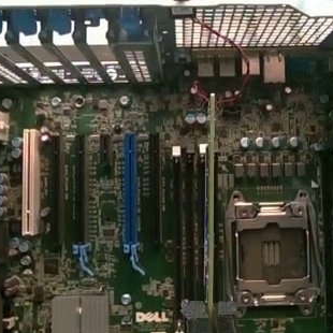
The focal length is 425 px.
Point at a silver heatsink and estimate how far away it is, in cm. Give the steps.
Position in the image: (81, 323)
Opposite edges: (52, 322), (109, 322)
Apparent span = 109 − 52 = 57 px
Physical span ≈ 4.5 cm
Depth = focal length × physical span / apparent span = 425 × 4.5 / 57 = 33.6 cm
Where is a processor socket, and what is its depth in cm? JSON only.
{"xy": [276, 248], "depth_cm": 35.2}
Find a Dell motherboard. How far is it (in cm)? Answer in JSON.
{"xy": [154, 301], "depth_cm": 34.8}
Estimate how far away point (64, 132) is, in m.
0.359
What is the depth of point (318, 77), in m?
0.366
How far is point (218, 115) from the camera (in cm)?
36.2
